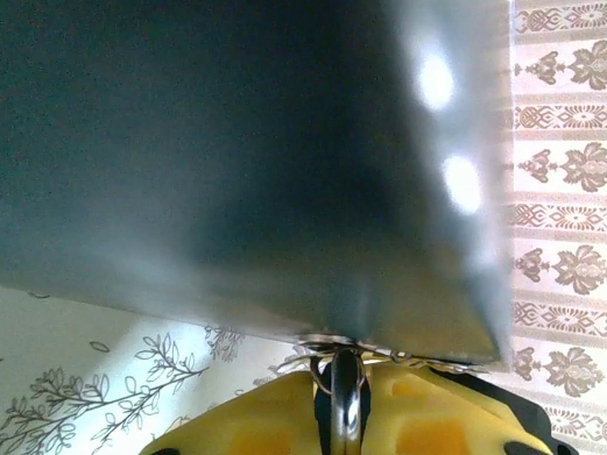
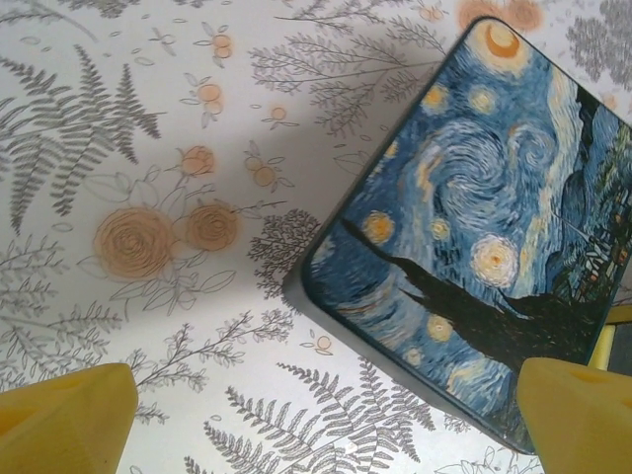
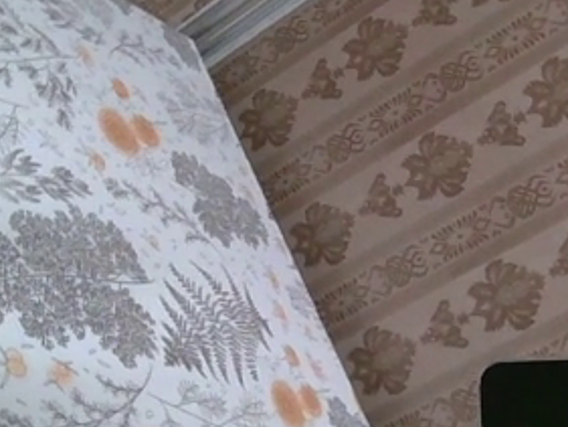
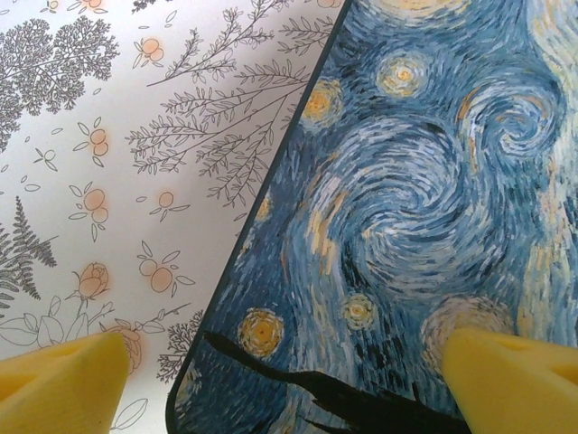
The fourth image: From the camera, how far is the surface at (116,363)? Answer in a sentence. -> The z-distance from the camera to the surface at (116,363) is 9.0 centimetres.
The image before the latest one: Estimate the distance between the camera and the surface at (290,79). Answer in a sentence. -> The distance between the camera and the surface at (290,79) comes out to 84.1 centimetres.
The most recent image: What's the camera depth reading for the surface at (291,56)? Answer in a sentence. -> Seen from the camera, the surface at (291,56) lies at a depth of 19.2 centimetres.
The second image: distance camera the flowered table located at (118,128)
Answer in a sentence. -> From the lens, the flowered table located at (118,128) is about 21.5 centimetres away.
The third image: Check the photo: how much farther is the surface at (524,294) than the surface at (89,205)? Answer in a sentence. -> The surface at (524,294) sits deeper in the scene than the surface at (89,205), by 18.9 centimetres.
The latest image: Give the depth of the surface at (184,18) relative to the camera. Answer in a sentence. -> Along the camera's viewing axis, the surface at (184,18) is 20.6 centimetres out.
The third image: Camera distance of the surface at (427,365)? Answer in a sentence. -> The z-distance from the camera to the surface at (427,365) is 73.0 centimetres.
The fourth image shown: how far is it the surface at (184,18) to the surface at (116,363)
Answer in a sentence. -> The real-world distance between the surface at (184,18) and the surface at (116,363) is approximately 19.4 centimetres.
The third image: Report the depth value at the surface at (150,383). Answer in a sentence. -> In camera coordinates, the surface at (150,383) has a depth of 46.1 centimetres.
